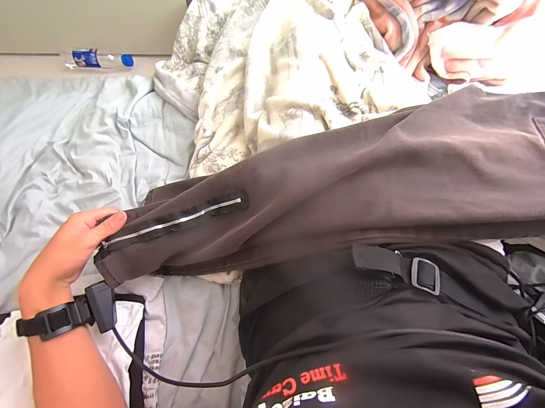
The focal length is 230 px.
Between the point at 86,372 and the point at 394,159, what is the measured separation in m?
0.490

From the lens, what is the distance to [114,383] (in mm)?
328

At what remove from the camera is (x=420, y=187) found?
0.295m

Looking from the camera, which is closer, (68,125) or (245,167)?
(245,167)

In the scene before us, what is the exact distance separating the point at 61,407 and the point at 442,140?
0.574m

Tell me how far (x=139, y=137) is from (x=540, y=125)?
2.457 feet

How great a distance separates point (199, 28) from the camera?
0.616 m

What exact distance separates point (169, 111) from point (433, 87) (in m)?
0.678

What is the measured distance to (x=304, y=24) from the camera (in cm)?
48.6

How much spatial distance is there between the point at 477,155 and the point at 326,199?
0.671 feet

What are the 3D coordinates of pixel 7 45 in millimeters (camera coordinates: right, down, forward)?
(-881, -527, 780)

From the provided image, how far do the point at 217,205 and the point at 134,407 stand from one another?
0.315 meters

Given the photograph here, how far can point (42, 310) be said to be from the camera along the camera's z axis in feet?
0.946

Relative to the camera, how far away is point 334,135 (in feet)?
1.132

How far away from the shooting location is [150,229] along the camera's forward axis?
0.349 meters

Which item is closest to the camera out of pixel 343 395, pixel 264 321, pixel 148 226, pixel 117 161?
pixel 343 395

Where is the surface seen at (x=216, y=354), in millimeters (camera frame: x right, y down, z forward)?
(-91, 244, 381)

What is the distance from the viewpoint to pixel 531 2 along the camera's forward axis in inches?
21.01

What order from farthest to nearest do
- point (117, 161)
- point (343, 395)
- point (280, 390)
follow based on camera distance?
point (117, 161) > point (280, 390) > point (343, 395)

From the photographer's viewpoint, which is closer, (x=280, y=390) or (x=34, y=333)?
(x=280, y=390)

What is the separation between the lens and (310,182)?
312mm

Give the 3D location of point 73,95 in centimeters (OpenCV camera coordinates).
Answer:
(-52.8, -28.9, 62.2)

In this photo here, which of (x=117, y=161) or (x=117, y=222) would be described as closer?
(x=117, y=222)
